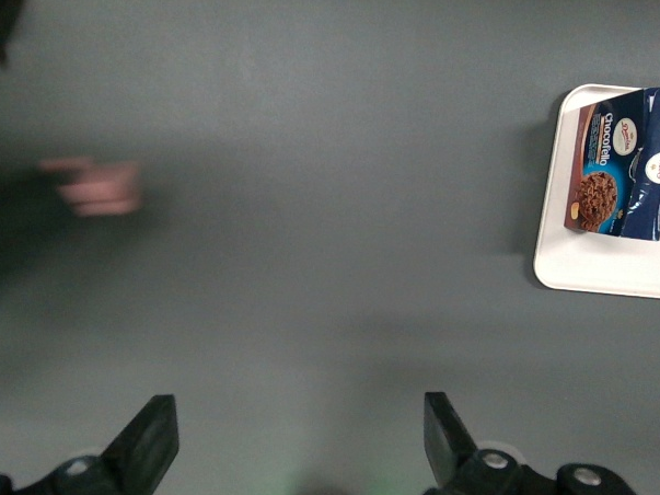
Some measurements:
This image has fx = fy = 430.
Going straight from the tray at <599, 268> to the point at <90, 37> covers 67.6 cm.
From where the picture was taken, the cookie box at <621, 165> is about 43.1 cm away.
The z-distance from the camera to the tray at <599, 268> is 54.4 cm.
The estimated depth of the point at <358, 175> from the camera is 52.4 cm.
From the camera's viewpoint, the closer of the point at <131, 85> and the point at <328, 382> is the point at <131, 85>.
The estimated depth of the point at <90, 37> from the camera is 48.4 cm.
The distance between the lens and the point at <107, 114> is 50.0 cm.
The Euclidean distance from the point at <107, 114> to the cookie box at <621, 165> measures 56.6 cm.
